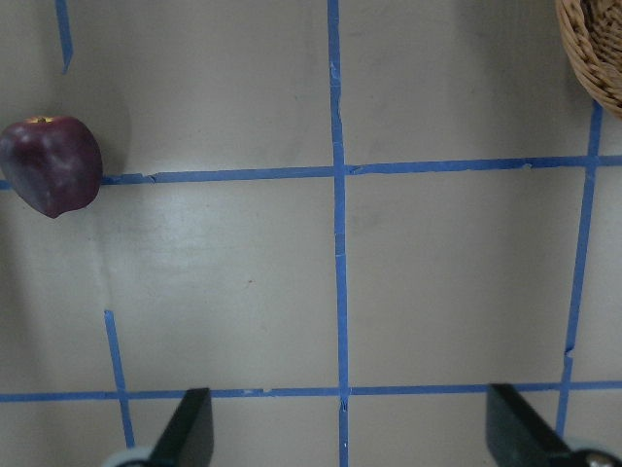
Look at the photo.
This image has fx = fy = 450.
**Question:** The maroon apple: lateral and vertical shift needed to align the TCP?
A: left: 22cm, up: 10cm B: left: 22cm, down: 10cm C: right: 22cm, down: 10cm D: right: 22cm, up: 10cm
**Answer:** A

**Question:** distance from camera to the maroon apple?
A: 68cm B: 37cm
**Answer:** B

